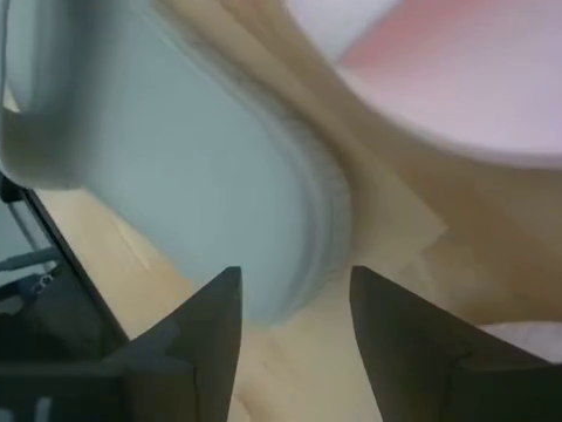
the pale pink slide @ (506, 76) horizontal side vs hand = Right.
the pale pink slide @ (506, 76) offset above or below gripper aim (wrist camera) = Up: 0.055 meters.
